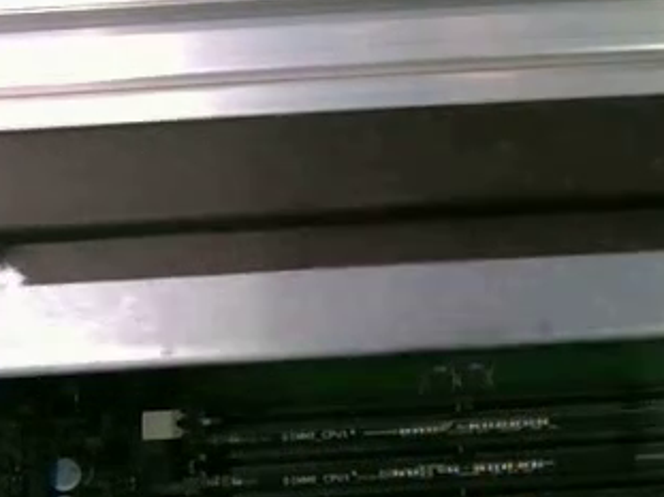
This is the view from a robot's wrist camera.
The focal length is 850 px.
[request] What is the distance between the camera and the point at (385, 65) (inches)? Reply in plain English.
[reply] It's about 9.9 inches away.
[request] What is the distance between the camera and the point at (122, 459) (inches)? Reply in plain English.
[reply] It's about 8.4 inches away.
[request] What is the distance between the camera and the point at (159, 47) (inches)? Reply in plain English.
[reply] It's about 10.2 inches away.
